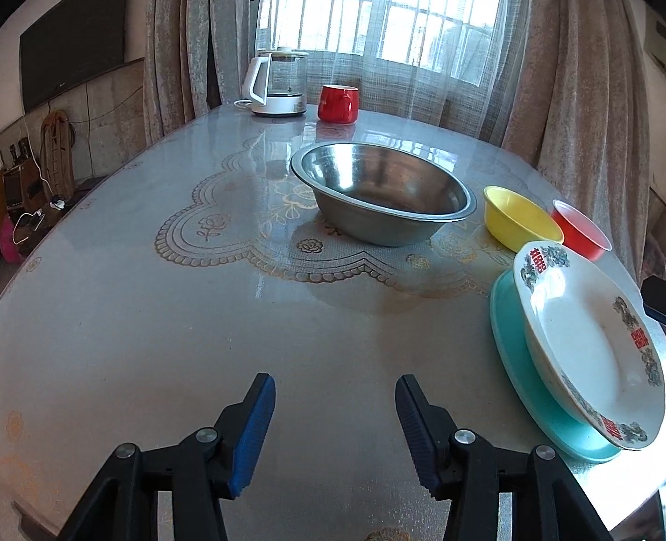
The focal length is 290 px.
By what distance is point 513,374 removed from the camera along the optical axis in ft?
0.490

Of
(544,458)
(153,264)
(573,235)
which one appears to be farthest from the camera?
(573,235)

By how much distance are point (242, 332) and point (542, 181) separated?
31.87 inches

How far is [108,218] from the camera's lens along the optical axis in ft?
0.838

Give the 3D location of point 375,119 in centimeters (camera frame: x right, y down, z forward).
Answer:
(11.1, -40.5, 68.6)

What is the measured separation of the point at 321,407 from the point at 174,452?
0.088 meters

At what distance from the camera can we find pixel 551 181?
0.793 meters

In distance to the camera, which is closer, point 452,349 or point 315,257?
point 452,349

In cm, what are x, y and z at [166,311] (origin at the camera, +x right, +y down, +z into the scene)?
(-11.6, 2.6, 17.4)

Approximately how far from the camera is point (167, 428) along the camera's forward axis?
0.117m

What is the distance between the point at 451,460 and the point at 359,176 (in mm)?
295

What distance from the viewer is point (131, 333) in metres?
0.156

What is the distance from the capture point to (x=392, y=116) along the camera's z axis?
0.754m

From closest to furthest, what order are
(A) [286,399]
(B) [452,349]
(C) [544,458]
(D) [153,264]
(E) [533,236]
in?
(C) [544,458] → (A) [286,399] → (B) [452,349] → (D) [153,264] → (E) [533,236]

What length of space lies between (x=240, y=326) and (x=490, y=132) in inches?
48.36

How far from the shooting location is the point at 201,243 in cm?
23.0

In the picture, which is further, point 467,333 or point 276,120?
point 276,120

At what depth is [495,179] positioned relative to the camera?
48.0 centimetres

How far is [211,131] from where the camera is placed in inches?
19.65

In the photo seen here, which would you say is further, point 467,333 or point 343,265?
point 343,265

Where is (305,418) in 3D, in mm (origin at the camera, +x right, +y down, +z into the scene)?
(-14, 76, 134)

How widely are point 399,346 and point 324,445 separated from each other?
0.079 meters

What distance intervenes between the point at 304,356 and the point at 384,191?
0.225 meters
